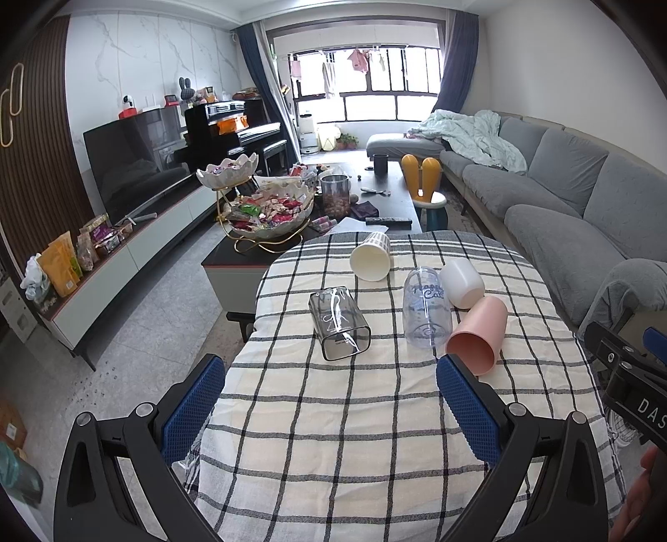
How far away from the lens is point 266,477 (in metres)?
0.22

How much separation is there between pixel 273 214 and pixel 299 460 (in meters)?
0.68

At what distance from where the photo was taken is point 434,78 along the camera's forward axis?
3.15m

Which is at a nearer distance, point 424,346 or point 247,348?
point 424,346

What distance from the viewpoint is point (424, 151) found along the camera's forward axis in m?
2.14

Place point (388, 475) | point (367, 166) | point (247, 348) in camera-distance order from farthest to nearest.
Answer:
point (367, 166) > point (247, 348) > point (388, 475)

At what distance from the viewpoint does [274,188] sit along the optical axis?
0.88 m

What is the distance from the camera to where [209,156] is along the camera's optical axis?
6.797 feet

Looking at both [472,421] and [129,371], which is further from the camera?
[129,371]

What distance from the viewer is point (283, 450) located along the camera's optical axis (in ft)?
0.82

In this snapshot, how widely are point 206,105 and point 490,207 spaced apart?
246.3 centimetres

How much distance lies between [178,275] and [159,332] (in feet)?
1.72

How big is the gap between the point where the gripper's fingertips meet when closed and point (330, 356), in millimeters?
234

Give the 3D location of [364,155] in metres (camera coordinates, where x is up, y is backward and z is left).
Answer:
(1.991, -3.618, -0.526)

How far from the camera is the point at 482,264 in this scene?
48.1 cm

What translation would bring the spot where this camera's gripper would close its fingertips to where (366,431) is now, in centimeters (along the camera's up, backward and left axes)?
(-13.9, -13.4, -4.3)

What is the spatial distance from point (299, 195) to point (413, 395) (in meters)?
0.74

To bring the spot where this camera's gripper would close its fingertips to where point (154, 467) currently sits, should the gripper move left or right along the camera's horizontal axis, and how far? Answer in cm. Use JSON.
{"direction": "left", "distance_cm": 4.3}

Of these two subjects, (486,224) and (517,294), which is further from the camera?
(486,224)

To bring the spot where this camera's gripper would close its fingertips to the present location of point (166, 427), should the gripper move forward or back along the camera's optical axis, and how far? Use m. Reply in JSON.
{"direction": "back", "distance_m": 0.074}

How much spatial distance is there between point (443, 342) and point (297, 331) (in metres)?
0.22

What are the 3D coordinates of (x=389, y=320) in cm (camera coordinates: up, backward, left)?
(-6.0, -40.0, -9.4)

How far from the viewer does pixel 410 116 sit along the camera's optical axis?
12.483 feet

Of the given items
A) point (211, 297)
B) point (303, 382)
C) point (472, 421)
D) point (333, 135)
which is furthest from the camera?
point (333, 135)

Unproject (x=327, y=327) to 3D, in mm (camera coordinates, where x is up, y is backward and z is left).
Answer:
(-57, -328, 4)

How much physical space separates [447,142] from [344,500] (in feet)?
8.56

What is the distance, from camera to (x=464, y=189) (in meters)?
1.65
